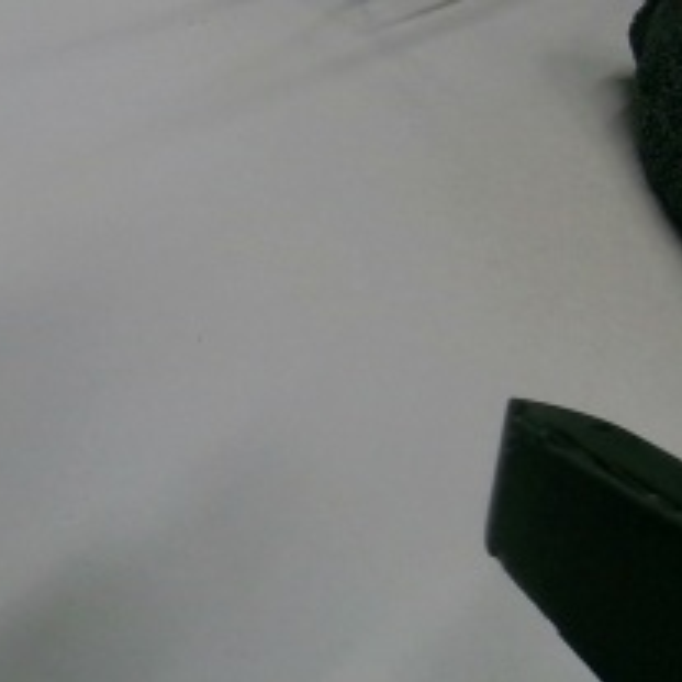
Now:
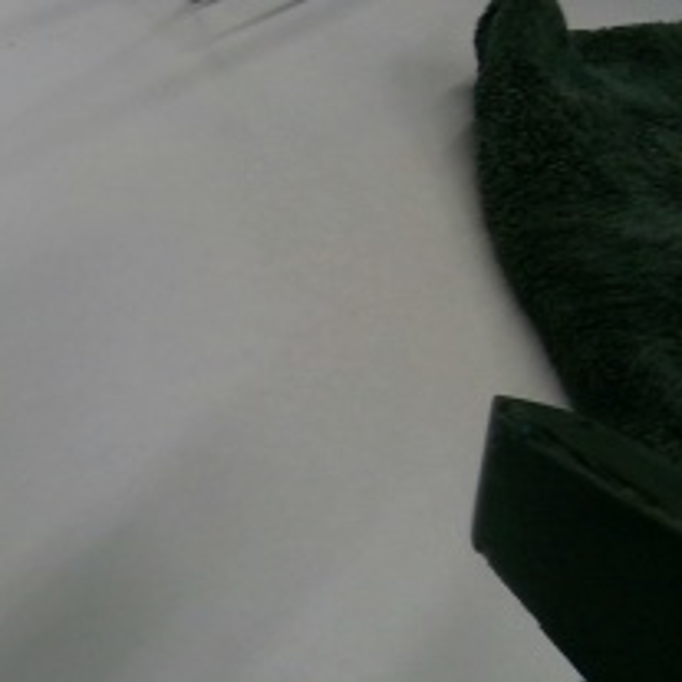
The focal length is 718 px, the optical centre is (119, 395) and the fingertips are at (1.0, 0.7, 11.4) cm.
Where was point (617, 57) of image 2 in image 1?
out of view
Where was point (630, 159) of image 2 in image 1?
out of view
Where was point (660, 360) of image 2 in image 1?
out of view
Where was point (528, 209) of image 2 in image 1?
out of view
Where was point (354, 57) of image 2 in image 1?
[509, 49]
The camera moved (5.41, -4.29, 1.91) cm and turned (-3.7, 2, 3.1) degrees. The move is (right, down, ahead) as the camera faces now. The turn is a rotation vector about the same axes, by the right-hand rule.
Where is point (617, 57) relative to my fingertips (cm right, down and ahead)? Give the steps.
Same point in image 1: out of view, so can't triangulate
Depth by eye ≈ 25.6 cm
Right of the camera ≈ 18.0 cm
Down from the camera ≈ -12.2 cm
Offset = (right, down, depth) − fingertips = (18.0, -12.2, 25.6) − (1.0, 0.7, 11.4) = (17.0, -12.9, 14.2) cm
Would the fingertips close on that exact spot? no
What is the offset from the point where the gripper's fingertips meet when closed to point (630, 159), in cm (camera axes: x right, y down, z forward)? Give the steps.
Same point in image 1: out of view, so can't triangulate
Depth by eye ≈ 21.9 cm
Right of the camera ≈ 15.8 cm
Down from the camera ≈ -7.3 cm
Offset = (right, down, depth) − fingertips = (15.8, -7.3, 21.9) − (1.0, 0.7, 11.4) = (14.8, -8.0, 10.5) cm
Would the fingertips close on that exact spot? no
